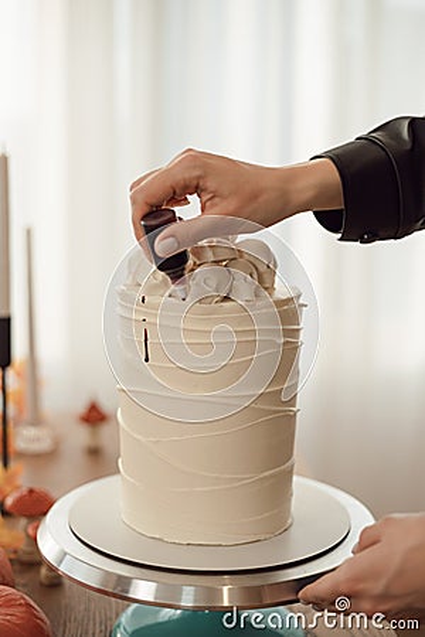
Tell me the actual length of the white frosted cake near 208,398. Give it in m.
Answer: 0.24 m.
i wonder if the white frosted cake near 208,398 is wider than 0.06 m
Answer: Yes.
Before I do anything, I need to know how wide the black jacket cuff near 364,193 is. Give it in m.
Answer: 0.09 m.
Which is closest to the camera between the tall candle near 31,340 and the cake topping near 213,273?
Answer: The cake topping.
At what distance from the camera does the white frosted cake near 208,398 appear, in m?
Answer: 1.24 m.
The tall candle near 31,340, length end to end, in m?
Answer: 0.24 m.
